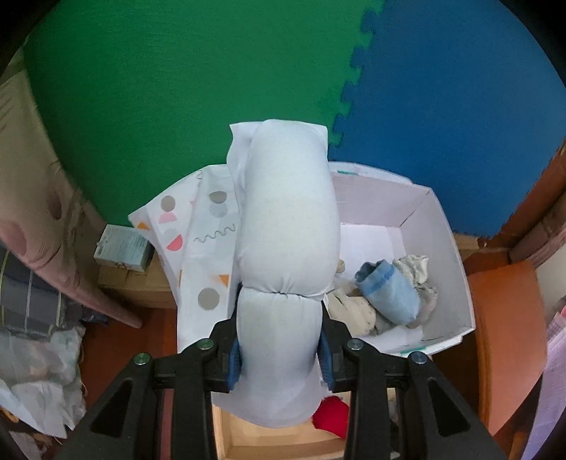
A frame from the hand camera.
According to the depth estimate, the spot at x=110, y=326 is 60.7 centimeters from the camera.
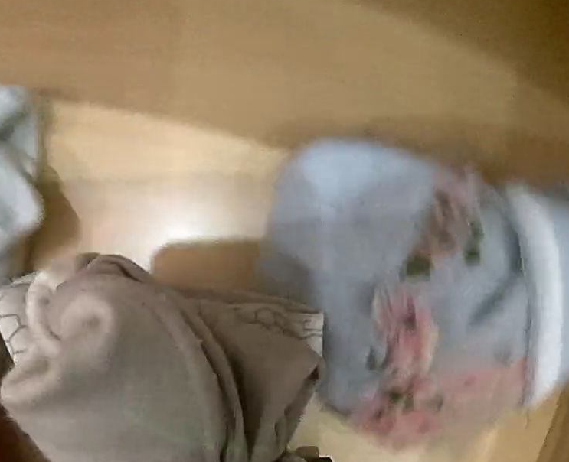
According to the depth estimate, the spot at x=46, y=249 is 11.4 centimeters from the camera.
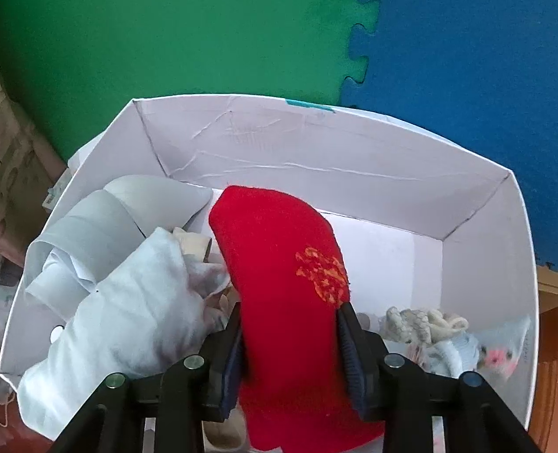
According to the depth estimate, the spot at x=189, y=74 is 31.6 centimeters from the camera.
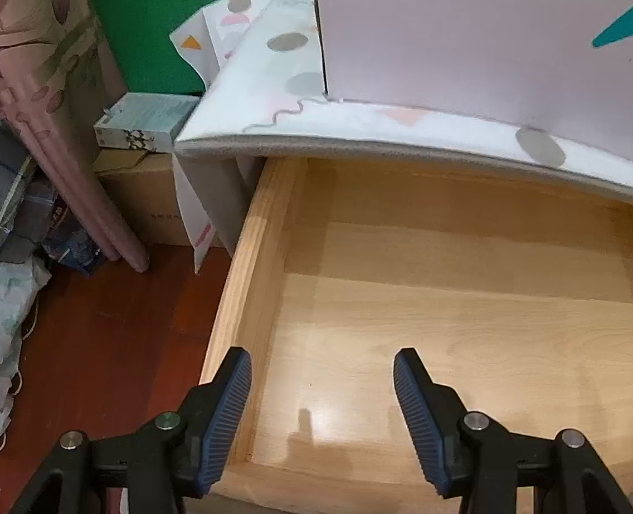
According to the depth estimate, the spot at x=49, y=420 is 49.9 centimeters from the camera.
